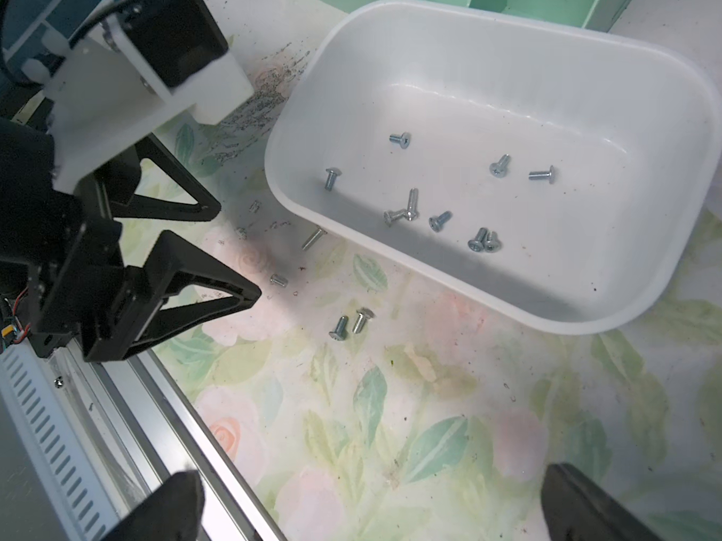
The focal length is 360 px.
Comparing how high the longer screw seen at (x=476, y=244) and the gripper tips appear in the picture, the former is higher.
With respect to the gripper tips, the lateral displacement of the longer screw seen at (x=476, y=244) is 8 centimeters right.
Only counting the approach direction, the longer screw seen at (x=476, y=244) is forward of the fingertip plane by 18 centimeters.
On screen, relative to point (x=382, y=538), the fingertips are higher.
